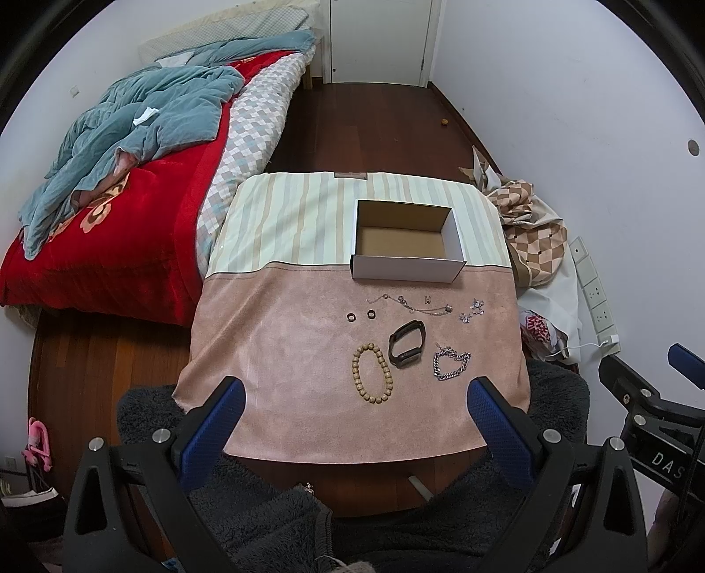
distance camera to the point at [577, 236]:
0.735 m.
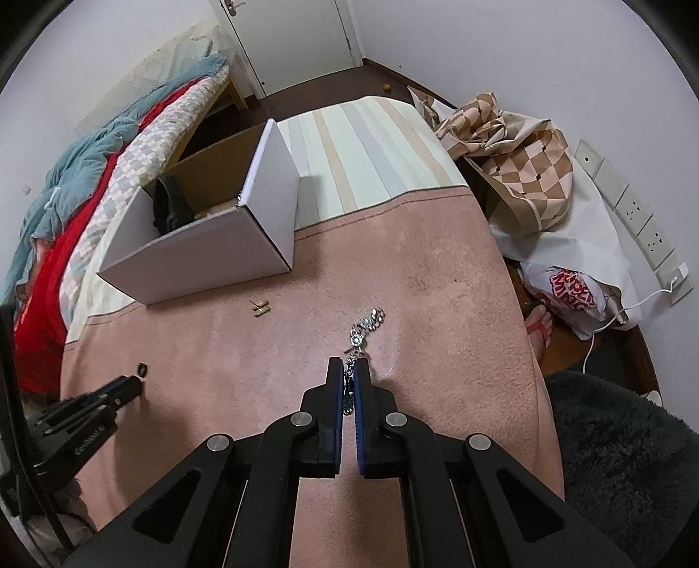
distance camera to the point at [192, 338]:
0.191 m.
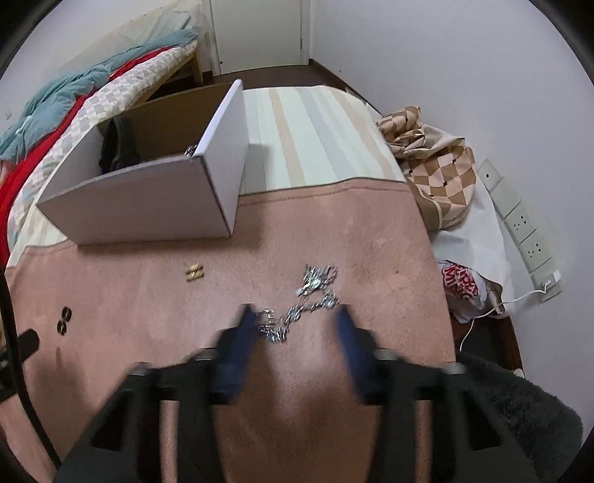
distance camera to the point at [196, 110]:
0.171 m.
